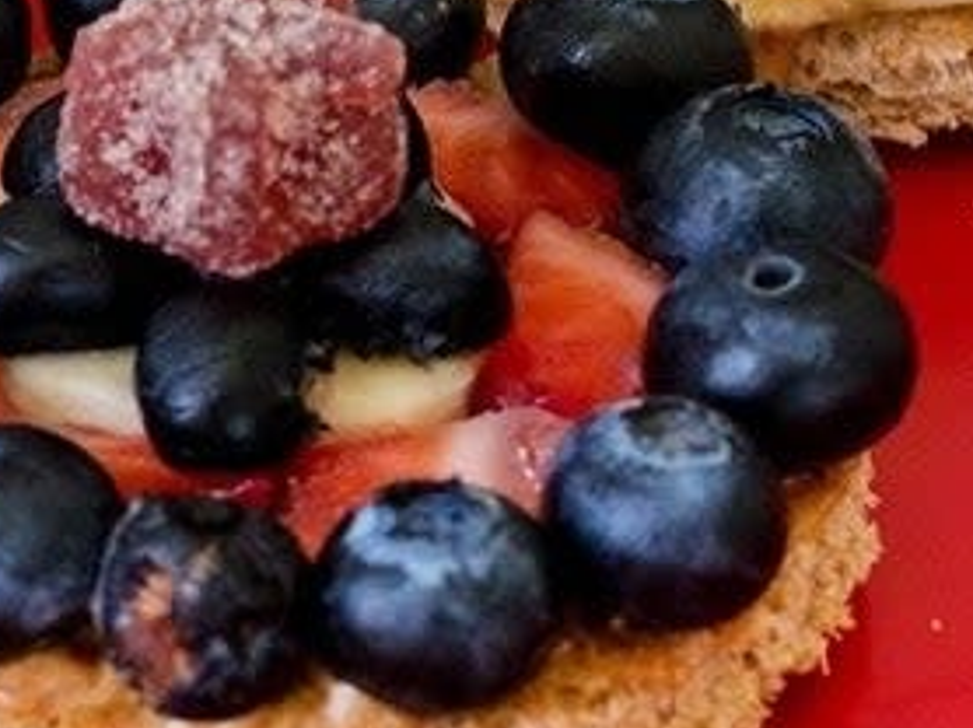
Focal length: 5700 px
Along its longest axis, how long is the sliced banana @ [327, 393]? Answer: 29 millimetres
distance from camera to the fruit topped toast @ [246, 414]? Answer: 348 millimetres
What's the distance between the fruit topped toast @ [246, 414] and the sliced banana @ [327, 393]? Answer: 10 millimetres
